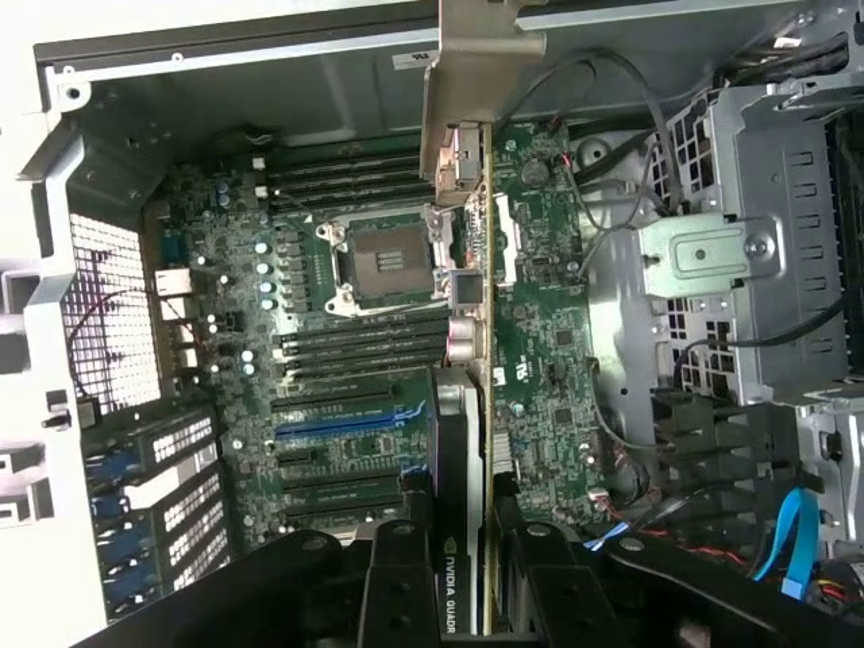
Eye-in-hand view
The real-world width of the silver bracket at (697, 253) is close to 0.048 metres.
